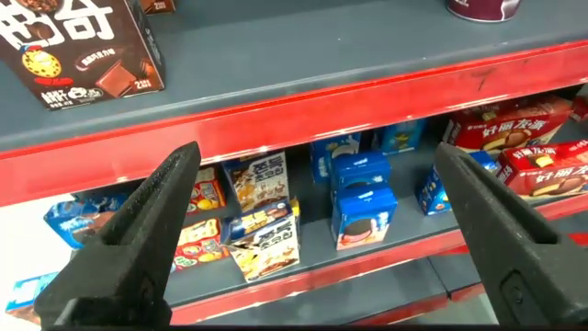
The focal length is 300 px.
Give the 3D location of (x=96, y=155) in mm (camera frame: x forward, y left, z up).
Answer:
(203, 135, 9)

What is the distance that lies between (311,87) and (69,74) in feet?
0.561

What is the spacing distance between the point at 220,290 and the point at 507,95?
0.477 metres

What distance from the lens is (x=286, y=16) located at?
0.991 ft

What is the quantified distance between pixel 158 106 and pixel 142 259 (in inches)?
6.68

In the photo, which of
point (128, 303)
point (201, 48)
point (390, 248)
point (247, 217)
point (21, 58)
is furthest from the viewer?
point (390, 248)

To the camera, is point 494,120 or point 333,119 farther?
point 494,120

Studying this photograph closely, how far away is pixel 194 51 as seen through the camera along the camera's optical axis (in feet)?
0.870

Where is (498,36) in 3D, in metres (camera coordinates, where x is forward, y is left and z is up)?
(0.272, -0.188, 0.122)

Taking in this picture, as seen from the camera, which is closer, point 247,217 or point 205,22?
point 205,22

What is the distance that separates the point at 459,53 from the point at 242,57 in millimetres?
186

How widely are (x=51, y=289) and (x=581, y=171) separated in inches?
30.90

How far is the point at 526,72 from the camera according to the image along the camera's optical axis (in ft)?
0.870

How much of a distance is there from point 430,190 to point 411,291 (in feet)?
1.197

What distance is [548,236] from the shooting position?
3.15 inches

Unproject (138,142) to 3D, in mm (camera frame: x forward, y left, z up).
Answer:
(207, 108, 19)

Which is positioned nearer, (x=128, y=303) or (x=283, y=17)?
(x=128, y=303)

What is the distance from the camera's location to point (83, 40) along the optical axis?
0.191 meters

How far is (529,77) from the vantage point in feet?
0.883

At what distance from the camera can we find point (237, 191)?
53.9cm

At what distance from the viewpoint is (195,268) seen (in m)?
0.524

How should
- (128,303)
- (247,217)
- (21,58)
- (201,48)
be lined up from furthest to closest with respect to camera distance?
(247,217), (201,48), (21,58), (128,303)

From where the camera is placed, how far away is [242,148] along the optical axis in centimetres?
23.5
